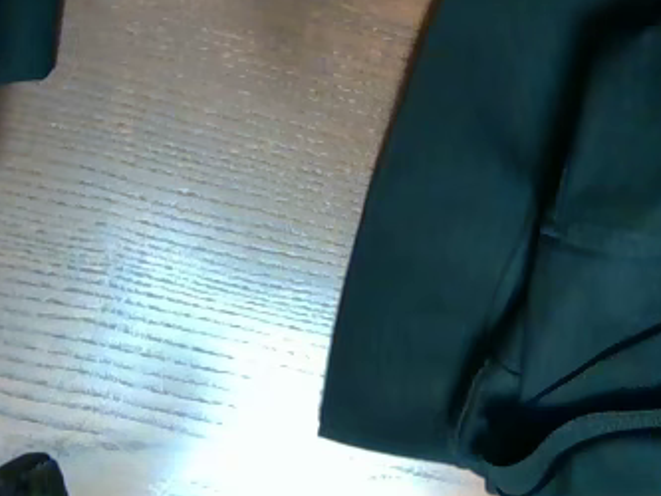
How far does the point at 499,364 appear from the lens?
258mm

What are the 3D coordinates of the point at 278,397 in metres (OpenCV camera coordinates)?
(-0.021, 0.061, 0.265)

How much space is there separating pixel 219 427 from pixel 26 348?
0.081 m

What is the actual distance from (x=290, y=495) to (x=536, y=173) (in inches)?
6.67

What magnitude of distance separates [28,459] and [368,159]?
0.172 metres

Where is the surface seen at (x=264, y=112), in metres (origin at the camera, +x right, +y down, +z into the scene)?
(-0.023, -0.049, 0.234)

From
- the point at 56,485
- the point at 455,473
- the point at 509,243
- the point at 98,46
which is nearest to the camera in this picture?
the point at 56,485

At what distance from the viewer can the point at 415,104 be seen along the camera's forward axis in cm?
23.4

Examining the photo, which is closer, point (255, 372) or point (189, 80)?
point (189, 80)

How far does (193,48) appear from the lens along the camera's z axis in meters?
0.227

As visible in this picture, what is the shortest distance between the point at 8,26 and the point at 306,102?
9.7 cm

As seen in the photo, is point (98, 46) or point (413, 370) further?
point (413, 370)

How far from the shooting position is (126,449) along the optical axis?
26.8cm

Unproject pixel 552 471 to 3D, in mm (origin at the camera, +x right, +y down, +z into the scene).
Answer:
(90, 90, 253)

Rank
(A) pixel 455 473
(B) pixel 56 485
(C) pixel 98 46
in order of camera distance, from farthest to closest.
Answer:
(A) pixel 455 473 → (C) pixel 98 46 → (B) pixel 56 485

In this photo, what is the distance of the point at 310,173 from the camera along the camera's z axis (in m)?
0.241

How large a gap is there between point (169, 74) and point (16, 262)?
0.091 metres

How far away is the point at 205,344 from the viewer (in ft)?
0.844

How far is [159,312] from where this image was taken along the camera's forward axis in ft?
0.830

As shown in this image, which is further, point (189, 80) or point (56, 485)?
point (189, 80)

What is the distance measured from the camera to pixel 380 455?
27.5cm

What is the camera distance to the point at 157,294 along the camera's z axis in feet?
0.824

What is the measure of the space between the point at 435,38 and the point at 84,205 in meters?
0.140
